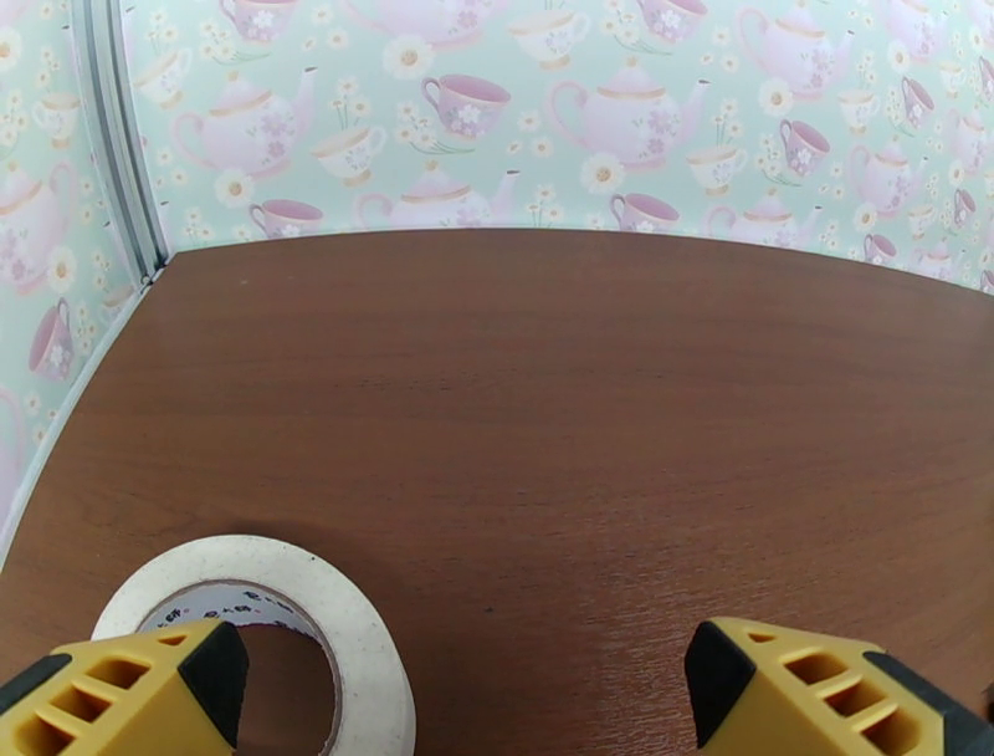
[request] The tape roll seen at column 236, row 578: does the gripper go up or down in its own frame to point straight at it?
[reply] down
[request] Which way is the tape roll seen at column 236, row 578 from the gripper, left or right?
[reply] left
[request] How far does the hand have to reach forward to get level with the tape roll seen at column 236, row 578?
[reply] 1.9 in
